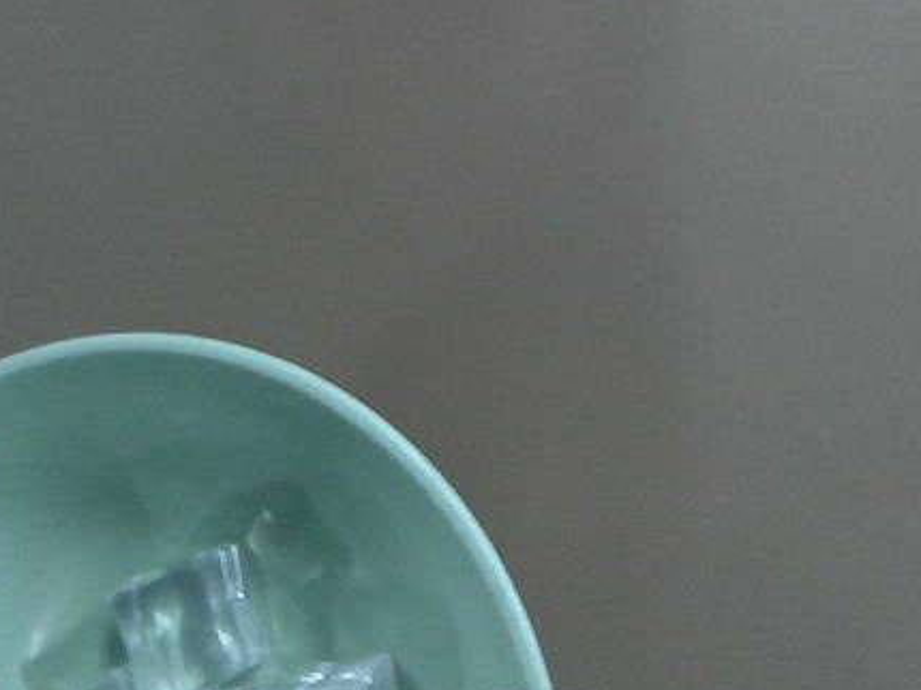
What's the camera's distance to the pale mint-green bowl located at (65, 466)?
7.2 in
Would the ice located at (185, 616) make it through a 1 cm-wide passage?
Nope
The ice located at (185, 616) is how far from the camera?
7.6 in
